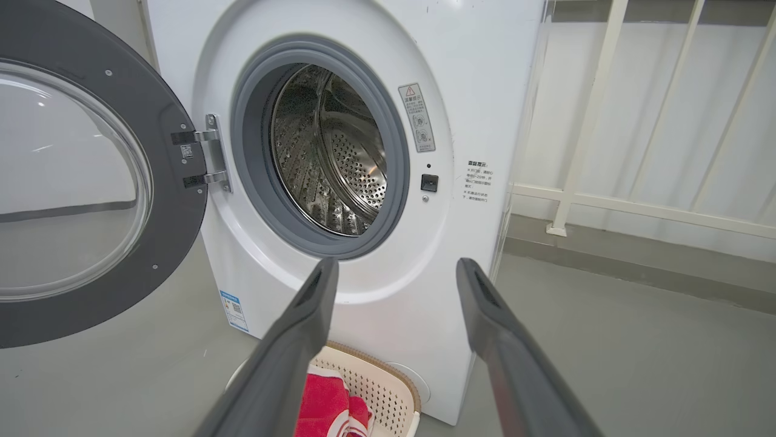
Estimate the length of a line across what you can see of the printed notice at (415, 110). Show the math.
Actual span ≈ 8.2 cm
Endpoints: (408, 85), (428, 151)
Span in pixels = √((428 − 408)² + (151 − 85)²) = 69 px
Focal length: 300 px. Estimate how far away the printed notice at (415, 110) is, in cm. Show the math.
Distance from the camera = focal length × actual span / span in pixels = 300 × 8.2 / 69 = 35.7 cm
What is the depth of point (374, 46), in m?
0.352
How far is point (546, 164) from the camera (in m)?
1.061
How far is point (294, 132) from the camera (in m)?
0.711
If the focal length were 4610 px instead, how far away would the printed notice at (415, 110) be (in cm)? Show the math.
Distance from the camera = focal length × actual span / span in pixels = 4610 × 8.2 / 69 = 547.9 cm
